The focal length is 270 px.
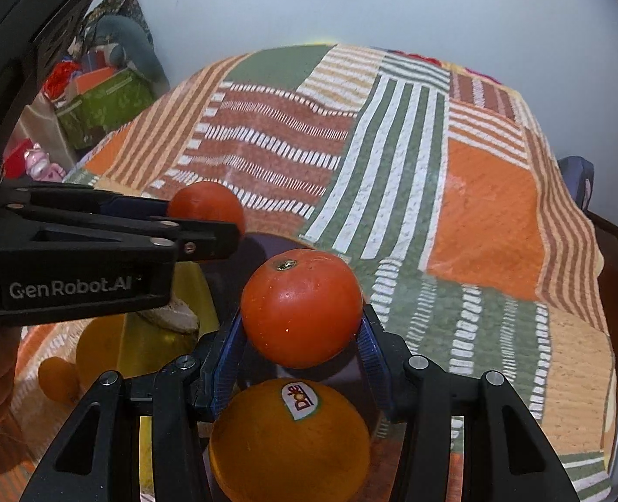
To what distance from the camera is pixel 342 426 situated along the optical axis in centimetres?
8.1

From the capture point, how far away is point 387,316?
16.0 cm

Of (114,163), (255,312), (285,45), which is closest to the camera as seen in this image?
(255,312)

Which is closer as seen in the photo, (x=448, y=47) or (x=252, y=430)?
(x=252, y=430)

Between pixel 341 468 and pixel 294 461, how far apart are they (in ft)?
0.055

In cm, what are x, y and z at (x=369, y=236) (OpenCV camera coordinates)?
(5.0, -1.2, 22.1)

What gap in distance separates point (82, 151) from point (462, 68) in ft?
5.549

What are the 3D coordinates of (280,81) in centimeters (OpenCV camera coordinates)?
(-3.5, -21.8, 29.5)

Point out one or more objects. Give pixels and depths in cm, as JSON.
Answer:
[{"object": "Dole sticker", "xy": [299, 401], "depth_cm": 8.8}]

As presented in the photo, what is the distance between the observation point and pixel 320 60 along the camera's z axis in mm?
322

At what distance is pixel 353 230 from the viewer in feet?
0.735

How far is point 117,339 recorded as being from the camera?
0.113m

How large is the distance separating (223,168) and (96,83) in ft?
4.162

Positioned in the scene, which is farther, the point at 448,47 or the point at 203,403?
the point at 448,47

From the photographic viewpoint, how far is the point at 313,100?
0.291 metres

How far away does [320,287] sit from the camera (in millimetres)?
95

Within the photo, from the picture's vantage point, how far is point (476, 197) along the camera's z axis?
0.213 m

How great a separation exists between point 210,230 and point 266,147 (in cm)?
18.5
